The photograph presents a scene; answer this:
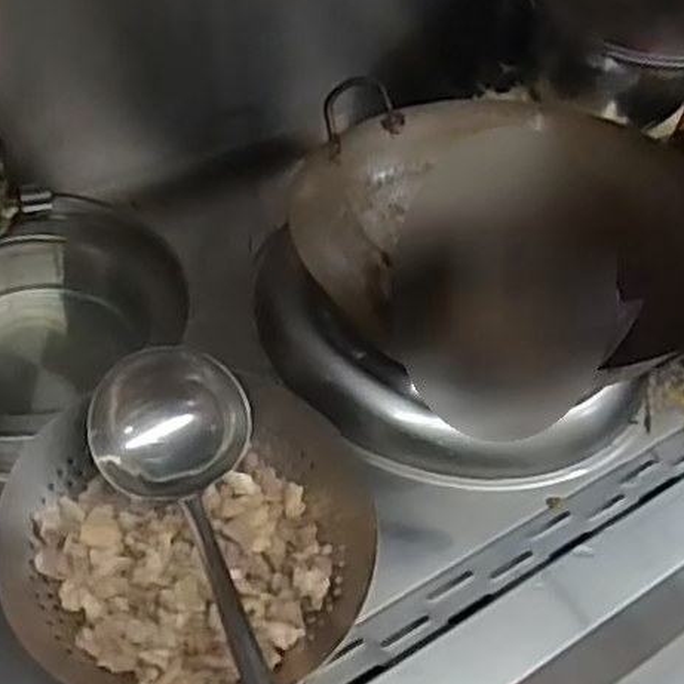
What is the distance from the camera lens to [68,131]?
103.2cm

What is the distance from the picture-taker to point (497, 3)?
1222 millimetres

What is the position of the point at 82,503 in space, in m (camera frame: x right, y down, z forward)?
(-0.220, 0.137, 0.739)

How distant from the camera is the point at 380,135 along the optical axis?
3.322 ft

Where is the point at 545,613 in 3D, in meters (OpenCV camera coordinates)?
(0.165, 0.222, 0.734)

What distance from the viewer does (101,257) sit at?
0.89 meters

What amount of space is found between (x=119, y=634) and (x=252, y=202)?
64.9 centimetres

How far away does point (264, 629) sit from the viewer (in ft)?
2.25

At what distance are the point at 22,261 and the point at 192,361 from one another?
0.947 feet

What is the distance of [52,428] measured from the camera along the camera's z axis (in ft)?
2.42

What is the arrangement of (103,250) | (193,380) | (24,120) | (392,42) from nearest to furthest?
1. (193,380)
2. (103,250)
3. (24,120)
4. (392,42)

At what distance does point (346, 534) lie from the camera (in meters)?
0.74

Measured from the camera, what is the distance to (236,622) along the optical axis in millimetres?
616

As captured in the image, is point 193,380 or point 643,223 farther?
point 643,223

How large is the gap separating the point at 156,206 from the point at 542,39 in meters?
0.51

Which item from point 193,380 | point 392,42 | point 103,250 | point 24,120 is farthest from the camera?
point 392,42

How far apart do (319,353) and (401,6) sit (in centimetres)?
66.3

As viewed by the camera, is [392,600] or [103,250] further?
[103,250]

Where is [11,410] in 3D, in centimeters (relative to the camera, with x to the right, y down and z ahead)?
(-34.6, 7.1, 91.0)

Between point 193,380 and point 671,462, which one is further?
point 671,462

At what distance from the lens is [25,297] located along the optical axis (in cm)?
91.9

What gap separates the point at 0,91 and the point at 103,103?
0.393ft

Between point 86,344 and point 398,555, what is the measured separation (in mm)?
402
